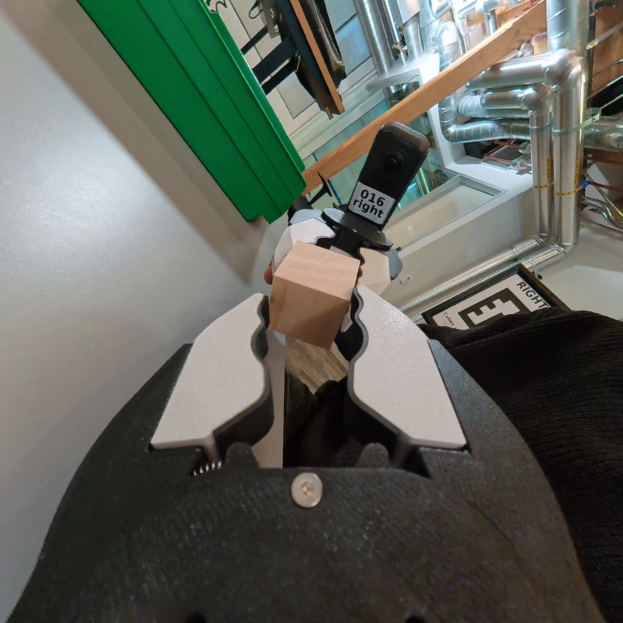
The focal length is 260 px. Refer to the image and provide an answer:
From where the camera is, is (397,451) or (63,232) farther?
(63,232)

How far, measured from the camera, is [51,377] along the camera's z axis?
0.104 metres

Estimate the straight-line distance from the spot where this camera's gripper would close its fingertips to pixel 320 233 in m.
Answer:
0.080

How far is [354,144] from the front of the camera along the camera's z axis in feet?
8.332

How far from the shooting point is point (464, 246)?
3.016 m

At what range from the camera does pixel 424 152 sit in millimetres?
207

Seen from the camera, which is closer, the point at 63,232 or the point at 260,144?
the point at 63,232

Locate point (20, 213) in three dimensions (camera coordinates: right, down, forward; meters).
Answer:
(-0.137, -0.046, 0.123)

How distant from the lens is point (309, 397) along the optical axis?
399 millimetres

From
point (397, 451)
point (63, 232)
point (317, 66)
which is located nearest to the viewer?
point (397, 451)

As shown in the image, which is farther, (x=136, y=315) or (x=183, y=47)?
(x=183, y=47)

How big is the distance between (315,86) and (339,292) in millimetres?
2063

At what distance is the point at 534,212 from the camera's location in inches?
109.74

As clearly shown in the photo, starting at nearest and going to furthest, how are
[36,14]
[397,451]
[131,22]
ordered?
[397,451] → [36,14] → [131,22]

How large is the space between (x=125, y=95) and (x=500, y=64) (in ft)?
10.867

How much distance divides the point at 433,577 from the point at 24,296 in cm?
16.2

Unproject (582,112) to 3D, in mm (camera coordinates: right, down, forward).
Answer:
(1919, -1409, 1847)

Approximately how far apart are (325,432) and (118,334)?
10.01 inches

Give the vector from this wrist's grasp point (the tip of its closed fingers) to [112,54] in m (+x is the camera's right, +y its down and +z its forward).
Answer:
(-0.203, -0.253, 0.123)

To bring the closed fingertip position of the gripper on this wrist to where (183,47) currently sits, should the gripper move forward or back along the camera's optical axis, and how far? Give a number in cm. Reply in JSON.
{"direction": "forward", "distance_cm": 12.6}

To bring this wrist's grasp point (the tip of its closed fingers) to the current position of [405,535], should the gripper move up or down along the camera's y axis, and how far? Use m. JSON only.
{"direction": "down", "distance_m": 0.048}

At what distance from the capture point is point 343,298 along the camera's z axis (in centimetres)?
12.2

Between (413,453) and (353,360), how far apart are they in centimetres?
3.1

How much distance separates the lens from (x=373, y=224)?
26.6 cm

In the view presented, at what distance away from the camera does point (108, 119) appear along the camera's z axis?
213 mm

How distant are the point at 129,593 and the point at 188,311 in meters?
0.168

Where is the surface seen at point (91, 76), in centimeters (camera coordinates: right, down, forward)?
(-18.5, -19.8, 22.0)
